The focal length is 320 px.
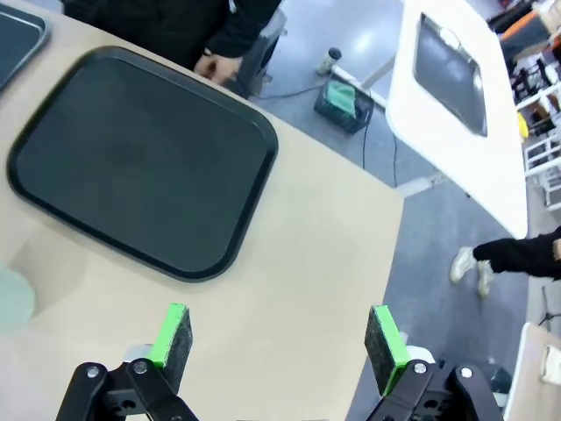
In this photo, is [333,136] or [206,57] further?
[333,136]

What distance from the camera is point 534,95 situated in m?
2.786

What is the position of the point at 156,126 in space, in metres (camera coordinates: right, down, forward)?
(-0.172, -0.124, 0.400)

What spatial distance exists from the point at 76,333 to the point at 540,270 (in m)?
1.926

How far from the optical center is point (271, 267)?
0.421 metres

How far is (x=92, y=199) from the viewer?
34.6 centimetres

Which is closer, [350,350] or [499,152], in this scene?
[350,350]

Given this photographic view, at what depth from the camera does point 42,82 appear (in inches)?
13.58

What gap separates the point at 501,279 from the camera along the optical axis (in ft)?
6.308

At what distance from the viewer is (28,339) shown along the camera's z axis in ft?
0.900

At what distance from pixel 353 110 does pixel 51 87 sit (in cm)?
146.9

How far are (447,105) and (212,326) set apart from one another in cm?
73.6

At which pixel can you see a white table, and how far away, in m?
(456, 97), 0.719 m

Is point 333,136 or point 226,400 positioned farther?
point 333,136

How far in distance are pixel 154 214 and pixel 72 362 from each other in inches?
8.55

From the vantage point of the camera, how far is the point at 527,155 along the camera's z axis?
9.826ft

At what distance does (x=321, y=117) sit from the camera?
5.320 feet

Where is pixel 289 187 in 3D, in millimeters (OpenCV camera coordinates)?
(12, -44, 460)
